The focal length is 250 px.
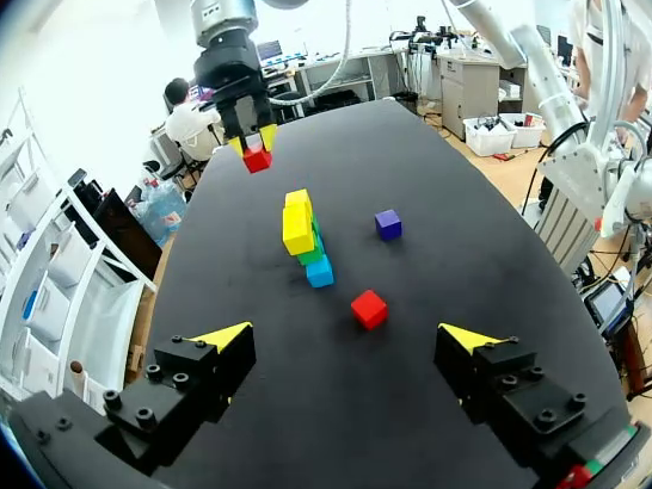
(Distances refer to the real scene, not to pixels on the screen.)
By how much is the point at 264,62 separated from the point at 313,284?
9.974 ft

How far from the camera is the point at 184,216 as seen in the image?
57.9 centimetres

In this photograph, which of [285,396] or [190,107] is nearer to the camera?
[285,396]

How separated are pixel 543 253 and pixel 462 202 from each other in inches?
6.60

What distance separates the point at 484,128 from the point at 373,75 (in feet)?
5.041

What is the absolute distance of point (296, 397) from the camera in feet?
0.818

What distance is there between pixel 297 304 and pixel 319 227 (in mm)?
146

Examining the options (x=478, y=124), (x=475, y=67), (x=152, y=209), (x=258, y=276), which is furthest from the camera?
(x=152, y=209)

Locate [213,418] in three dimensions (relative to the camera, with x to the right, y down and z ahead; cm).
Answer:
(-3.9, 5.9, 6.4)

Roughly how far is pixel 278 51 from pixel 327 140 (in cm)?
258.5

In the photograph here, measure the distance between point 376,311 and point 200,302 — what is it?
11.38 inches

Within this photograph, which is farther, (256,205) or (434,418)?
(256,205)

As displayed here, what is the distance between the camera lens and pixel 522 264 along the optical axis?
27.6cm

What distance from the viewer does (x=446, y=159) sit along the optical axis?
47.1 cm

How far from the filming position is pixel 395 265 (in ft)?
1.104

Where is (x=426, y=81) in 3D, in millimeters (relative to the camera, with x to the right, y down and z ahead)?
(1049, -1739, 2111)

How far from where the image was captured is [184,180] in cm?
230.5

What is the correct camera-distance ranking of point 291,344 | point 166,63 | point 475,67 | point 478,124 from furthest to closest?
point 166,63 → point 478,124 → point 475,67 → point 291,344

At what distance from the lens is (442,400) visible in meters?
0.207

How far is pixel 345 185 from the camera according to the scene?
48.5 centimetres

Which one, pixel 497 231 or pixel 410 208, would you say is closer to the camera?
pixel 497 231

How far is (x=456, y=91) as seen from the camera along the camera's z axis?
1.568m

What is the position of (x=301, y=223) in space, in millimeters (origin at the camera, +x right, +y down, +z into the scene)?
(-30, -25, 303)
